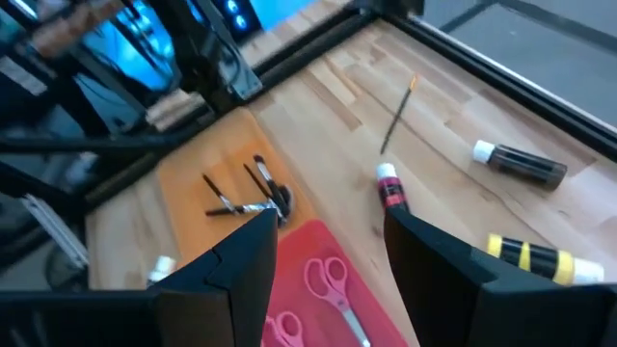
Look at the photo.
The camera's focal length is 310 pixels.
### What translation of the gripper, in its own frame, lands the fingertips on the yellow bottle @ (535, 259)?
22.5 cm right, 14.1 cm down and 17.2 cm forward

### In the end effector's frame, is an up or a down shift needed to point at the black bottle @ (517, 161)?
Down

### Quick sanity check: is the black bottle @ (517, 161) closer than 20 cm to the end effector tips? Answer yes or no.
No

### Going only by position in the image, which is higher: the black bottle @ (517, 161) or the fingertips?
The black bottle @ (517, 161)

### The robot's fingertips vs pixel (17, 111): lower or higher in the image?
Lower

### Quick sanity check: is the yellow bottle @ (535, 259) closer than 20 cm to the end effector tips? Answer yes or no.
No

